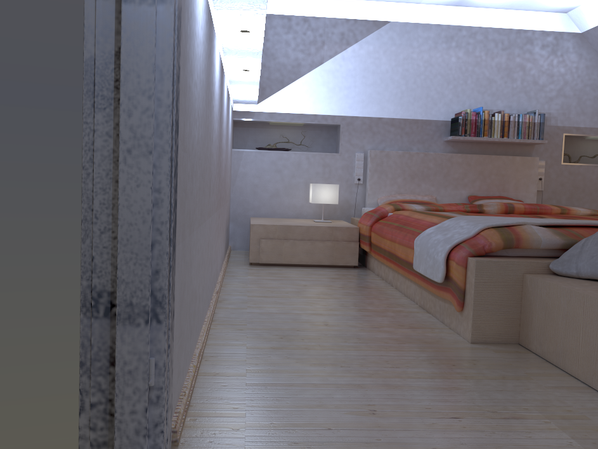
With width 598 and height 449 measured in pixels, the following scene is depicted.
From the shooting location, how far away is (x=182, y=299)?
1.54 meters

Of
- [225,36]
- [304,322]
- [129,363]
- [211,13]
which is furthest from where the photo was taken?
[225,36]

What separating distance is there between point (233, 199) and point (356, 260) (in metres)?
1.45

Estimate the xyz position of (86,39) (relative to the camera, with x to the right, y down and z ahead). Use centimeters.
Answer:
(-45, -39, 118)

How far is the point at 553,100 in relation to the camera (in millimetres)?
5480

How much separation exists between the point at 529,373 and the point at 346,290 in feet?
5.12

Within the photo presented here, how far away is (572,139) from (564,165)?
1.57 feet

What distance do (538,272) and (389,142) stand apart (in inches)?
123

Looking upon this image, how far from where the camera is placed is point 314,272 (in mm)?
4159

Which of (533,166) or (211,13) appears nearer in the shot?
(211,13)

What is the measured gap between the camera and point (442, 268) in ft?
8.43

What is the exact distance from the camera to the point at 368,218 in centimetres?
433

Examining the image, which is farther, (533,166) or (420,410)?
(533,166)

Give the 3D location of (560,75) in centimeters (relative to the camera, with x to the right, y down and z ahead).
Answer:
(253, -144, 547)

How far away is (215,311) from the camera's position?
280 cm

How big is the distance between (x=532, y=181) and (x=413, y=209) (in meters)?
1.79

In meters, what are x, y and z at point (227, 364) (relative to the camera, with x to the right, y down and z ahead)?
(-0.25, 0.50, 1.99)

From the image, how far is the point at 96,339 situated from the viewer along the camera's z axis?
123cm

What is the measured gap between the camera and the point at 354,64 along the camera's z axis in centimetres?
529

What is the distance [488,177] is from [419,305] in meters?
2.68

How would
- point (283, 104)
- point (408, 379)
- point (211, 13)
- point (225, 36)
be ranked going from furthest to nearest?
point (283, 104), point (225, 36), point (211, 13), point (408, 379)

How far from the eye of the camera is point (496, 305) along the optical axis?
2401 millimetres

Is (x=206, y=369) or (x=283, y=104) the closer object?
(x=206, y=369)
